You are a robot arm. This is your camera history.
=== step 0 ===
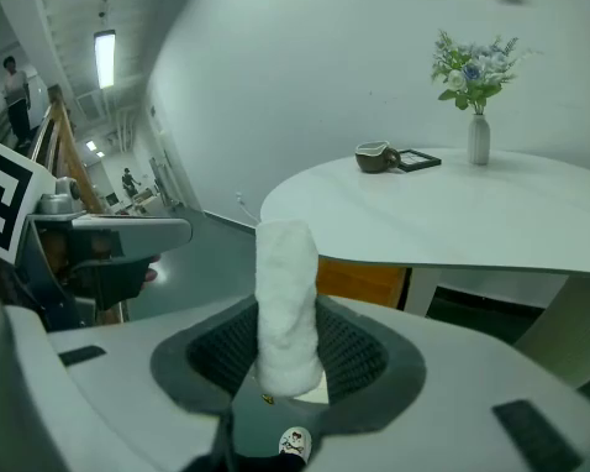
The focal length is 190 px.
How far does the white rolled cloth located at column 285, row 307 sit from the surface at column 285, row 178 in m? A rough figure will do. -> 1.1
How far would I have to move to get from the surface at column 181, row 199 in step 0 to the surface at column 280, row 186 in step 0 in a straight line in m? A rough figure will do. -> 3.3
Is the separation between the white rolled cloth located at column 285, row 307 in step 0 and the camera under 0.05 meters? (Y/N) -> N
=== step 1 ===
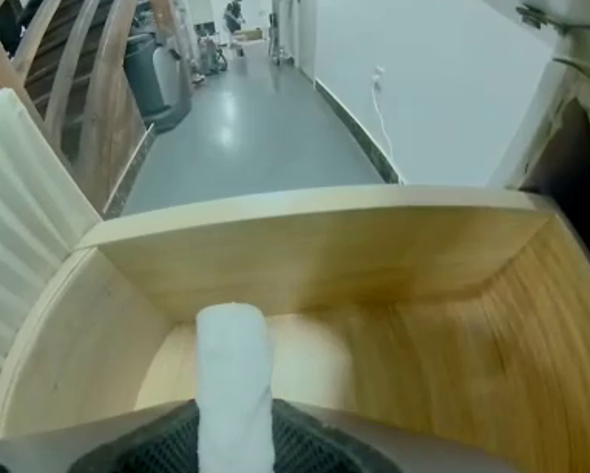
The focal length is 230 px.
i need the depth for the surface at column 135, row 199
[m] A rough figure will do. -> 1.1
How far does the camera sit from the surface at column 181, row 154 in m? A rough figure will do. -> 1.4
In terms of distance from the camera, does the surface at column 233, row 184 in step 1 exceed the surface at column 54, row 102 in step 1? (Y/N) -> Y
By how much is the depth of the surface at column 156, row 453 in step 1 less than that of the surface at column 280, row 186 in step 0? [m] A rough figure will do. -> 0.5
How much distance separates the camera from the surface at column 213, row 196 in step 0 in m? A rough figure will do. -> 2.0
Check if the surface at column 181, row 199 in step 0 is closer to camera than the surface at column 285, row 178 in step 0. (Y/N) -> N
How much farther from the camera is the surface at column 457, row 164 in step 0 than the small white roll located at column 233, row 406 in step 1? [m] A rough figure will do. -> 0.3
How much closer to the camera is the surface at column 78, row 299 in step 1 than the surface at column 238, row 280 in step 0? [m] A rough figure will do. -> 1.3
